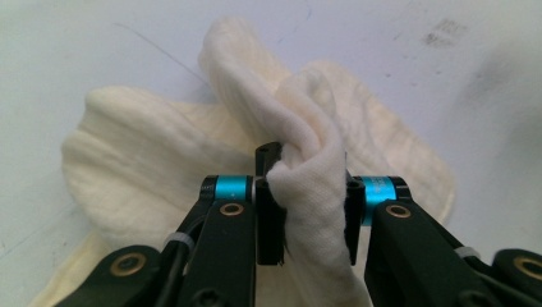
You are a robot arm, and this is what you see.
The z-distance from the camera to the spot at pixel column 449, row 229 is 0.147 m.
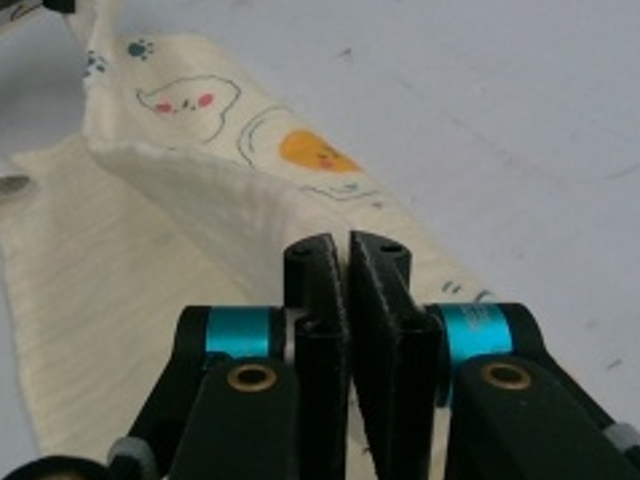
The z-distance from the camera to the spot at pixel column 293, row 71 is 0.333 m.
